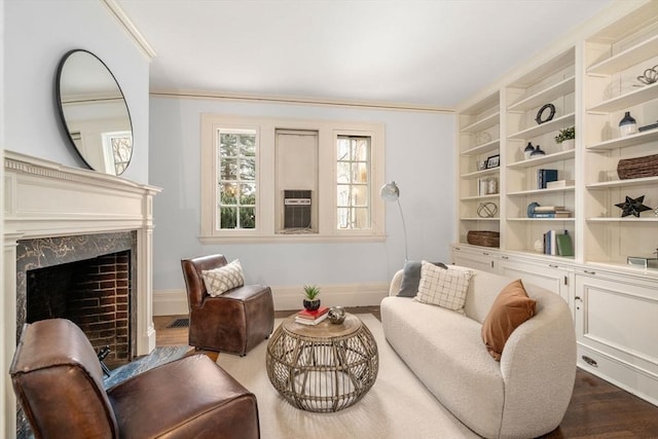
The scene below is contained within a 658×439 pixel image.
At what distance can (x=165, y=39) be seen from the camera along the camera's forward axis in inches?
109

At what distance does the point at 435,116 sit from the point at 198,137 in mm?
3145

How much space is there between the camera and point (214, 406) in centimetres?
132

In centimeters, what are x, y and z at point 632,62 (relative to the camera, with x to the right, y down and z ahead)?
(235, -122, 244)

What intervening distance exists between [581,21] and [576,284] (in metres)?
2.13

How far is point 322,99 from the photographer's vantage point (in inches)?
159

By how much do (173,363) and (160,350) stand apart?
4.35 feet

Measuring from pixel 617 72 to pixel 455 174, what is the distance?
198cm

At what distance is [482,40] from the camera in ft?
9.16

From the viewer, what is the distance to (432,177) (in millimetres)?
4371

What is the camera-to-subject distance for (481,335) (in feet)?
6.62

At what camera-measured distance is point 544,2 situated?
7.61 feet

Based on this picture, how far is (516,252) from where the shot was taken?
322 cm

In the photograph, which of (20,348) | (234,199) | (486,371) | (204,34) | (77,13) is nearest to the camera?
(20,348)

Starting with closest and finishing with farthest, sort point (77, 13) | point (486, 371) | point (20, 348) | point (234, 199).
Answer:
point (20, 348), point (486, 371), point (77, 13), point (234, 199)

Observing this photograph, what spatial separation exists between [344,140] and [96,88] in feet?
9.10

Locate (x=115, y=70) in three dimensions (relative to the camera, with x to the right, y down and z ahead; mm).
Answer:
(-1659, -1159, 2447)

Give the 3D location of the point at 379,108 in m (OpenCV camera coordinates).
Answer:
(0.68, -1.49, 4.22)

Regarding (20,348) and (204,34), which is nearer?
(20,348)

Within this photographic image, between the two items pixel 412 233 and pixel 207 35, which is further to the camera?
pixel 412 233

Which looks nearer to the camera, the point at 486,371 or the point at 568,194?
the point at 486,371

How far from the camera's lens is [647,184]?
239 centimetres

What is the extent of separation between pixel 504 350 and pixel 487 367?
130 mm
